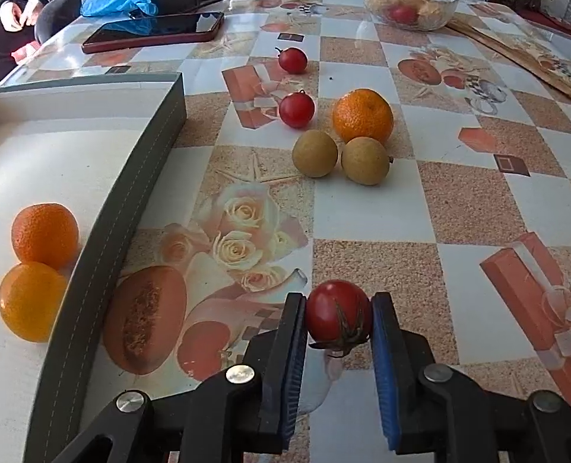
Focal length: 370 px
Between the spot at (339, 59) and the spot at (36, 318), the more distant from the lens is the spot at (339, 59).
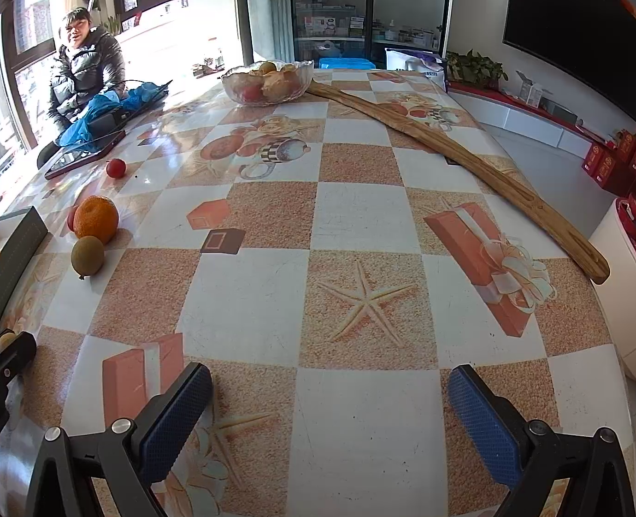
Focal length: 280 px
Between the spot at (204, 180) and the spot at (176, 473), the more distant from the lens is the spot at (204, 180).
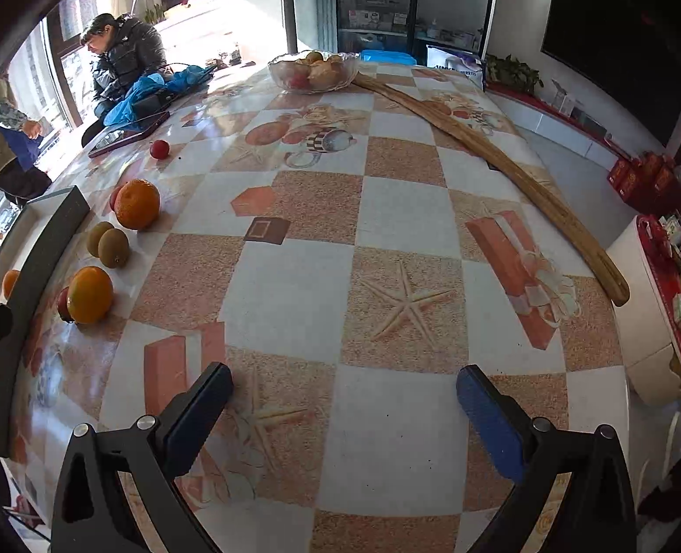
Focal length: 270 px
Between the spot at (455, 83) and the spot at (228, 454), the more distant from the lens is the spot at (455, 83).
